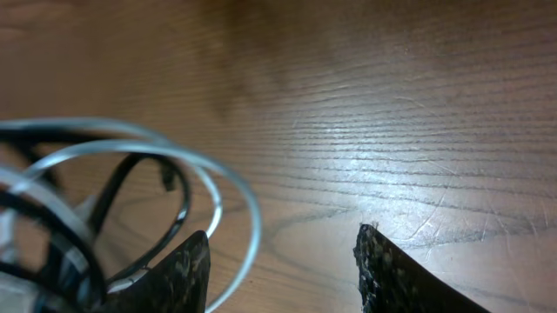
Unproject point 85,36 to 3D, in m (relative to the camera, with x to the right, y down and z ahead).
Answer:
(-0.161, -0.101, 0.237)

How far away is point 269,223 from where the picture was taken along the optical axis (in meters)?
0.239

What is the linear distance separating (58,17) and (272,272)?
0.295m

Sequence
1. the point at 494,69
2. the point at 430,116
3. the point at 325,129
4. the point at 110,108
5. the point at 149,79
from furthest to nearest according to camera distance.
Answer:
1. the point at 110,108
2. the point at 149,79
3. the point at 325,129
4. the point at 430,116
5. the point at 494,69

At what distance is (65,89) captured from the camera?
27.9 cm

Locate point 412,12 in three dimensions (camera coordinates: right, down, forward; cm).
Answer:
(6.8, -7.1, 13.9)

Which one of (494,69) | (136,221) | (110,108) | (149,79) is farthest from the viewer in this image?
(136,221)

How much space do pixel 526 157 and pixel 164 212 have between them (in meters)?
0.296

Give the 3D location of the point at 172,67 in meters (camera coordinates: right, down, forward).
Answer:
(-0.078, -0.067, 0.213)

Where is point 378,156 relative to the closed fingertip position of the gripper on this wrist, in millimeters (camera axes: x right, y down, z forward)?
(64, -34, 81)

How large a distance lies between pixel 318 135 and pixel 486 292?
151 mm

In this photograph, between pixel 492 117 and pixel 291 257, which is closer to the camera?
pixel 492 117

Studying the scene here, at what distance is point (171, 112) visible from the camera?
233mm

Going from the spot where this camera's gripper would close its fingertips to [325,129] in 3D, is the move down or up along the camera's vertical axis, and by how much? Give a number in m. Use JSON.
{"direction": "up", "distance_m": 0.052}

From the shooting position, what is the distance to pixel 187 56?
0.204 m

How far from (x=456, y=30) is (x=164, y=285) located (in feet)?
0.526

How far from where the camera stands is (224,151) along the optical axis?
0.226 m

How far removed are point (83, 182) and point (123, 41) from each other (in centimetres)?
20.3

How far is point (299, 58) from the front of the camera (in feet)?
0.562

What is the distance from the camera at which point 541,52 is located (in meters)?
0.126

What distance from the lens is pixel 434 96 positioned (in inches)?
5.90

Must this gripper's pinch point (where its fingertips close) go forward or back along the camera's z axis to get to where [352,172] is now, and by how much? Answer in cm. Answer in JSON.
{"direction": "forward", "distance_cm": 9.4}

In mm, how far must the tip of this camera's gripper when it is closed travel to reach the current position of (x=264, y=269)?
187

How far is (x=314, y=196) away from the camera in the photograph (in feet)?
0.684

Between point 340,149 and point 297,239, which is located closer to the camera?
point 340,149

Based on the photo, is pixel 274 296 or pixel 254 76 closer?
pixel 254 76

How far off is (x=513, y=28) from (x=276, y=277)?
0.245 meters
